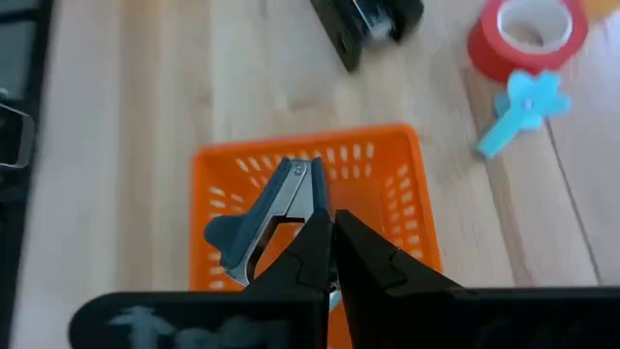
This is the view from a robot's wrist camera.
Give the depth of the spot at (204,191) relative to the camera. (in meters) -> ~0.165 m.
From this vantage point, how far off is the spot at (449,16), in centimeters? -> ~23.0 cm.
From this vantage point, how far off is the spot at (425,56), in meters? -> ~0.225 m.
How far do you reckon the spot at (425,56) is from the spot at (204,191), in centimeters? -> ~17.8 cm.
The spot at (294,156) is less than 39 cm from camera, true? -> Yes.
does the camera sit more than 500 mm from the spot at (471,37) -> No.
